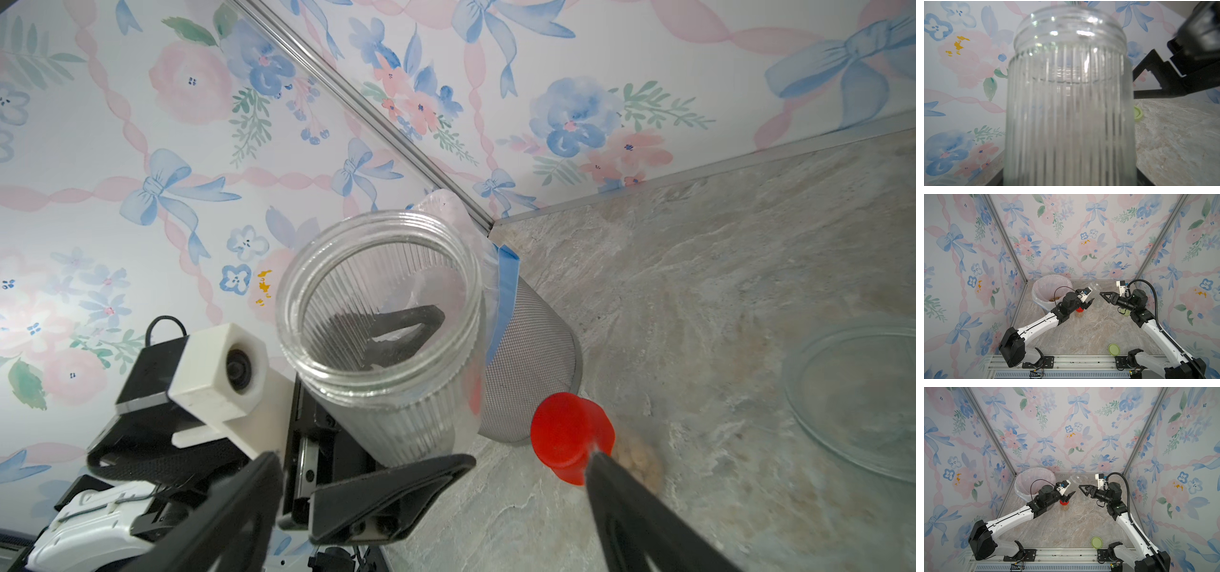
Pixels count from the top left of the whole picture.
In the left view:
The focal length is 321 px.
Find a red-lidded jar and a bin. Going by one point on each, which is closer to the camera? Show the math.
Red-lidded jar: at (569, 435), depth ≈ 28.5 cm
Bin: at (535, 356), depth ≈ 40.2 cm
Comparison: 28.5 < 40.2
Closer: red-lidded jar
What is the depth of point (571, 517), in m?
0.371
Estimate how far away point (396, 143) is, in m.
0.837
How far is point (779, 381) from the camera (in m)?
0.293
